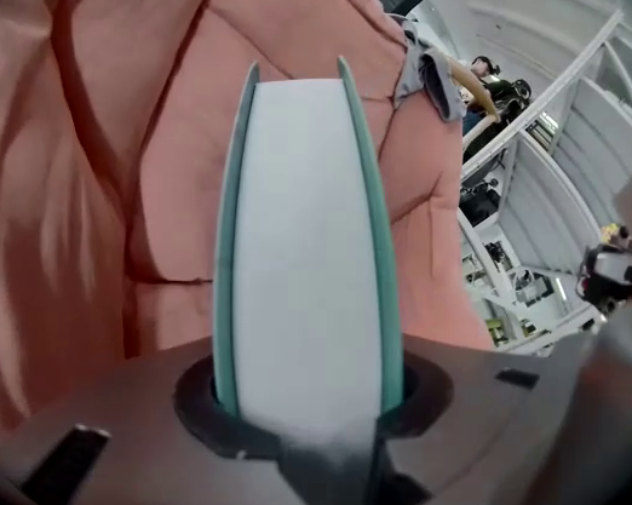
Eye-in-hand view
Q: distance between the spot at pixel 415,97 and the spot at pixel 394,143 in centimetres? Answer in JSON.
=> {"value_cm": 11.4}
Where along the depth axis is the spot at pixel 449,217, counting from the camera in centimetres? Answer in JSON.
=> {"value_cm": 31.7}
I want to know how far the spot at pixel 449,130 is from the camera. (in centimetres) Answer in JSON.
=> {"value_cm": 28.1}
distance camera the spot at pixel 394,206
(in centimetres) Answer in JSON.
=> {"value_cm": 34.5}
